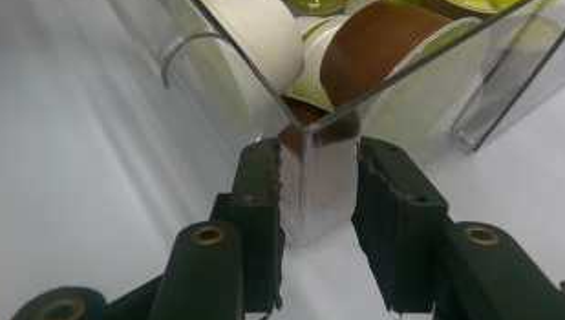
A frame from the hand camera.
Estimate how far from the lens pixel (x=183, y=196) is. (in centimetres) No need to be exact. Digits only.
19
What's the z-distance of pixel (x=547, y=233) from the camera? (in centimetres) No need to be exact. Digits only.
18
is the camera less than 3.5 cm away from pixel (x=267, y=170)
No
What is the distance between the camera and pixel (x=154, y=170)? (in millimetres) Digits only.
198
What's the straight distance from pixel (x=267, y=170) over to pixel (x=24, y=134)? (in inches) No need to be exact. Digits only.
7
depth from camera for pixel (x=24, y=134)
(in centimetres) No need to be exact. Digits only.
21
